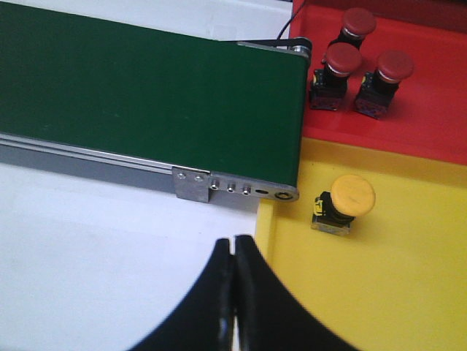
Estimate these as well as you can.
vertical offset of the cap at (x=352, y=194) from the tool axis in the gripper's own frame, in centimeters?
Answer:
down 5.6 cm
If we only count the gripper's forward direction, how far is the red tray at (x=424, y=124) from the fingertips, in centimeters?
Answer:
32.7 cm
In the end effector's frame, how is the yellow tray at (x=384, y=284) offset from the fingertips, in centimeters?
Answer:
right 14.2 cm; down 15.5 cm; forward 18.7 cm
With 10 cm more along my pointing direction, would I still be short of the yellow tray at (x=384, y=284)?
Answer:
yes
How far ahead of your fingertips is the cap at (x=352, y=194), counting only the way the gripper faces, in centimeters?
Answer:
17.8 cm
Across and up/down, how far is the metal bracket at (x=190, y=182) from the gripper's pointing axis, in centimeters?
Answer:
left 4.2 cm; down 5.8 cm
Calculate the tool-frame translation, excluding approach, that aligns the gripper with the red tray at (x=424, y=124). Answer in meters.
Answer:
right 0.225 m; down 0.034 m
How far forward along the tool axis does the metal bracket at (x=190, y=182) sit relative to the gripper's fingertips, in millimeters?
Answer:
206 mm
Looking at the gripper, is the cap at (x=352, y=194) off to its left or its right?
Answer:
right
